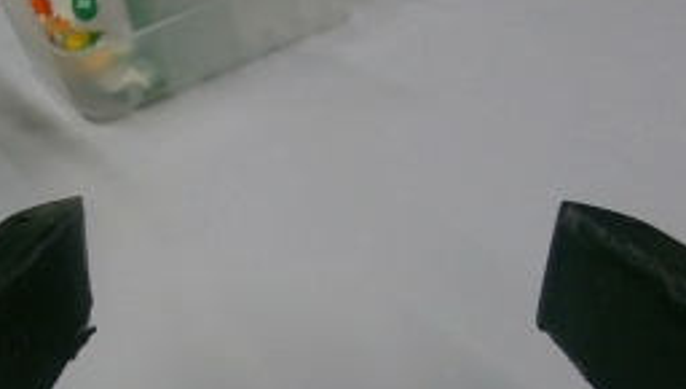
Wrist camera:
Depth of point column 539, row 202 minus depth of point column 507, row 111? -5.8 centimetres
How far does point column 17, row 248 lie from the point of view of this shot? 6.9 centimetres
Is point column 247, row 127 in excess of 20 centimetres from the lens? Yes
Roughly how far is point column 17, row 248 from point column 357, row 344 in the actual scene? 16.8 centimetres
